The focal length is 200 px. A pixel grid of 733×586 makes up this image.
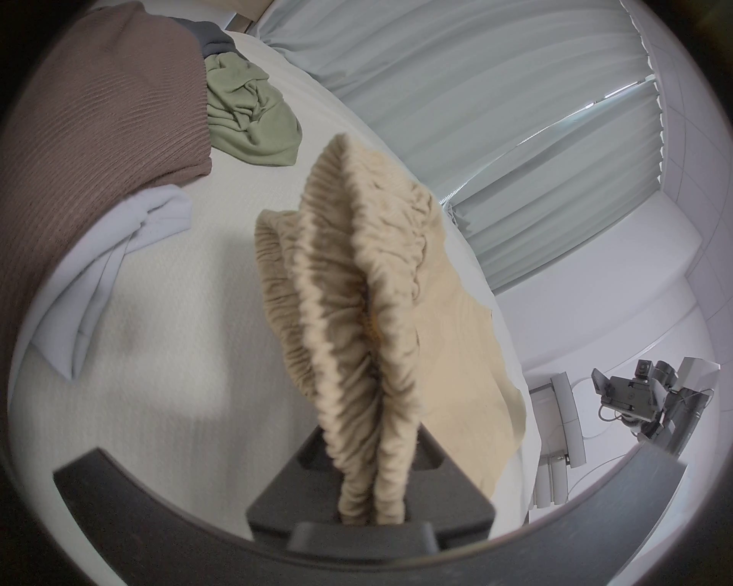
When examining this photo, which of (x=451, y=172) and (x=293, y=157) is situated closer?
(x=293, y=157)

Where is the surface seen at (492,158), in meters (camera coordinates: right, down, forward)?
(0.750, -0.801, 0.909)

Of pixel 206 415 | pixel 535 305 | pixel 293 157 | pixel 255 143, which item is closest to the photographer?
pixel 206 415

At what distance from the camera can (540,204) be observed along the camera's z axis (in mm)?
1097

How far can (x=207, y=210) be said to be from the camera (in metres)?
0.078

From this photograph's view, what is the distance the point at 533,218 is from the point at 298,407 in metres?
1.861

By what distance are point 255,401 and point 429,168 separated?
129.9 cm

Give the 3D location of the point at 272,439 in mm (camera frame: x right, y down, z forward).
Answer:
(-35, 54, 59)

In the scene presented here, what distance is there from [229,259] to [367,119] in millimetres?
1130

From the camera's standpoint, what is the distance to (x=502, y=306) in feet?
5.937

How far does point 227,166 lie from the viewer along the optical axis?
0.316 feet

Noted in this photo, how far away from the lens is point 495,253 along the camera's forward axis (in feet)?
4.960

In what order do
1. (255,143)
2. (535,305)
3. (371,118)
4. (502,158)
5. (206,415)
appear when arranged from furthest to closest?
(535,305)
(502,158)
(371,118)
(255,143)
(206,415)

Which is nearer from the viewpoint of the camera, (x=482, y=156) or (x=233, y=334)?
(x=233, y=334)

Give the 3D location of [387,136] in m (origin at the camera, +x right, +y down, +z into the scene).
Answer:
(0.113, -0.833, 0.876)

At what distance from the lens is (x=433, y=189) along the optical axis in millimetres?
1114

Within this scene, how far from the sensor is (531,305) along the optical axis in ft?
5.248

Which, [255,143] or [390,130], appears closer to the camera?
[255,143]

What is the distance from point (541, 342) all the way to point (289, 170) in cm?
226.8

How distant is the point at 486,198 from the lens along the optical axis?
3.686 feet

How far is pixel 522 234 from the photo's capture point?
4.382ft

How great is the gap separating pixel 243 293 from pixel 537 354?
2267 mm

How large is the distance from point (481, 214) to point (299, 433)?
156.2 cm
